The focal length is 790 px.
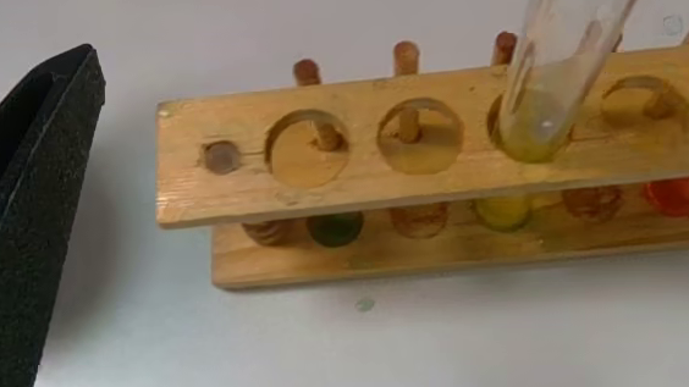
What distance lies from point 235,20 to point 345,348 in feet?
0.48

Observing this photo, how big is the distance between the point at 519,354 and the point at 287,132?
0.390 ft

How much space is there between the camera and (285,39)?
330mm

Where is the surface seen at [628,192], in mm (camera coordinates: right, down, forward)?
(102, -1, 284)

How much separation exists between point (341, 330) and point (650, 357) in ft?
0.34

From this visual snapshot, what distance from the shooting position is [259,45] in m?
0.33

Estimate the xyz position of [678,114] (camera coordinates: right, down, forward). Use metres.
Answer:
(0.091, -0.022, 0.212)

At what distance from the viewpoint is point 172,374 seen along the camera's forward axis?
0.29 meters

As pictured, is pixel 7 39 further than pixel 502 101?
Yes

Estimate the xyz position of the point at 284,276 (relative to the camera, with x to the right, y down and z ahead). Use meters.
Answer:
(-0.021, 0.028, 0.283)

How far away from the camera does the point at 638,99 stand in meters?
0.22

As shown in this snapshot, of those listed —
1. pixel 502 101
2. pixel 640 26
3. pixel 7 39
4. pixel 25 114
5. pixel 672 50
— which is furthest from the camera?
pixel 7 39

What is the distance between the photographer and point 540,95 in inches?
6.78

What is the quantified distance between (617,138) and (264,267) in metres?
0.13

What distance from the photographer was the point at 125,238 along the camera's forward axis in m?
0.31

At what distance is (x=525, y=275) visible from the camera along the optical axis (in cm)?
28.7

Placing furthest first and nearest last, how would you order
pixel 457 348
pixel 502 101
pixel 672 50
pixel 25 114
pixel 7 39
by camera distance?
1. pixel 7 39
2. pixel 457 348
3. pixel 672 50
4. pixel 502 101
5. pixel 25 114

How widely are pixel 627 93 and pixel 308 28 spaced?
0.15 metres

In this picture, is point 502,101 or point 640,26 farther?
point 640,26

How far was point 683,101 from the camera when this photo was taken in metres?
0.21

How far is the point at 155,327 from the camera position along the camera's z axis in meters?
0.29

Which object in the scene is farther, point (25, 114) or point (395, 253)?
point (395, 253)

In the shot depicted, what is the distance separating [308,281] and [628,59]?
13.6 cm
